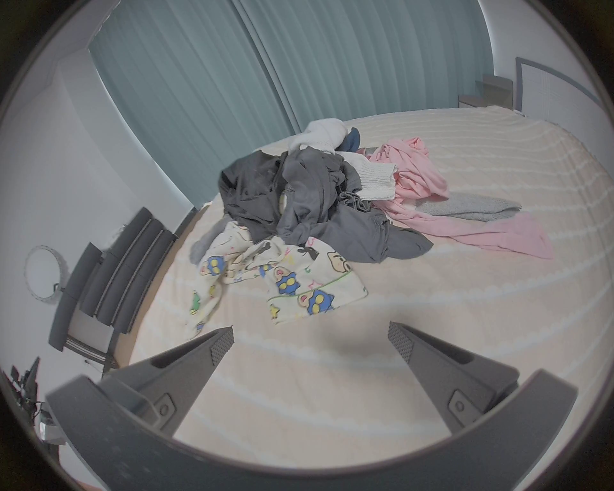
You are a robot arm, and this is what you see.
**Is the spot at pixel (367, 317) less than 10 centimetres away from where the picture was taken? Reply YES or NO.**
NO

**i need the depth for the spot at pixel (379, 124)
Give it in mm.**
It's about 629 millimetres away.

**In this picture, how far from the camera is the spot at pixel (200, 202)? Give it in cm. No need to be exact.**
About 183 centimetres.

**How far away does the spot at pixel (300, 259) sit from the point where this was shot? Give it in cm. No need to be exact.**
The depth is 25 centimetres.

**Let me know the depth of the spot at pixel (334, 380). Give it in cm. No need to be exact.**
16 centimetres from the camera.

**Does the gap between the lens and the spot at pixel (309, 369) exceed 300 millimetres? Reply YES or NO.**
NO

